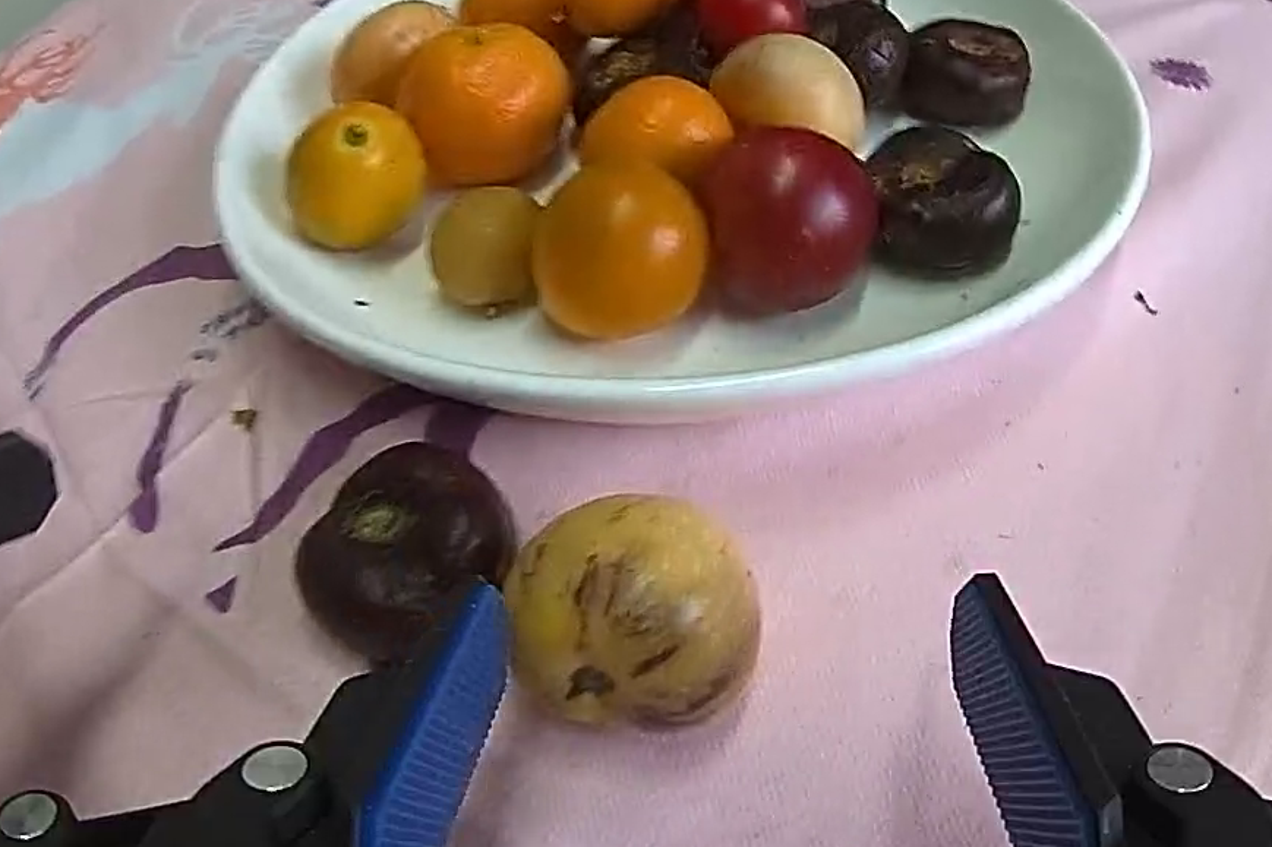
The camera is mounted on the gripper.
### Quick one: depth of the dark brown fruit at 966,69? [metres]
0.241 metres

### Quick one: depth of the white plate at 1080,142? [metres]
0.224 metres

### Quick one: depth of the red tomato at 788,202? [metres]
0.180 metres

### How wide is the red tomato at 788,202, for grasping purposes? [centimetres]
3.5 centimetres

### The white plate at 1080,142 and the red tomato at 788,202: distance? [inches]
3.8 inches

